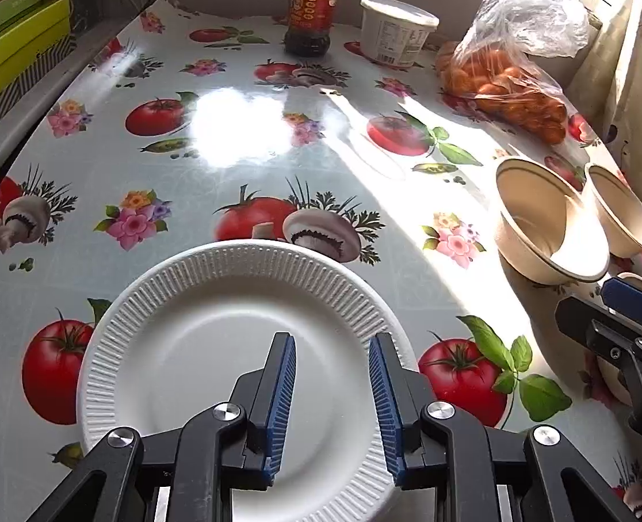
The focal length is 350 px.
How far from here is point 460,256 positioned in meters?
0.260

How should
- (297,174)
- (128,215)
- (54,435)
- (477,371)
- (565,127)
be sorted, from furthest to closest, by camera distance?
(565,127)
(297,174)
(128,215)
(477,371)
(54,435)

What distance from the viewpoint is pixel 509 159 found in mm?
265

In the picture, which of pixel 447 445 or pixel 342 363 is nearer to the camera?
pixel 447 445

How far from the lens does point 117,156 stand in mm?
268

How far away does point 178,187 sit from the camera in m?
0.257

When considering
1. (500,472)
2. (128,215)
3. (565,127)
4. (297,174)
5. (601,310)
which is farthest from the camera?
(565,127)

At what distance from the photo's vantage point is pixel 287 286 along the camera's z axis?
195mm

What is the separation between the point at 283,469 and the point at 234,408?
4.13 inches

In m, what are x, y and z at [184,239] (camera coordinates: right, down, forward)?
(-0.094, -0.015, 0.232)

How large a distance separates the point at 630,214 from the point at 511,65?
265mm

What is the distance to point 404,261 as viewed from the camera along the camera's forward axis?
0.249 m

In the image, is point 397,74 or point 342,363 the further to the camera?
point 397,74

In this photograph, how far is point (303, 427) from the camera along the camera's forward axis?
0.172m

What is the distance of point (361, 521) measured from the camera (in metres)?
0.125

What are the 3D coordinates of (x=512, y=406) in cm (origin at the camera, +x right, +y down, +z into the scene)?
(12.5, 9.7, 19.4)

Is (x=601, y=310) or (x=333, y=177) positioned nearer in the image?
(x=601, y=310)

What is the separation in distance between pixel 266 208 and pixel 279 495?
0.192 m

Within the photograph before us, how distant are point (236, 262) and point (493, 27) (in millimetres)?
457

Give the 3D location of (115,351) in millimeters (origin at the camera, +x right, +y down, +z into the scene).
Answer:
(-114, 51, 168)

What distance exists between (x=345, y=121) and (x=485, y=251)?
190 mm

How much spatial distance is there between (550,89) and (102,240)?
0.585 meters

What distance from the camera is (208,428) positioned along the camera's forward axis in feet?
0.238
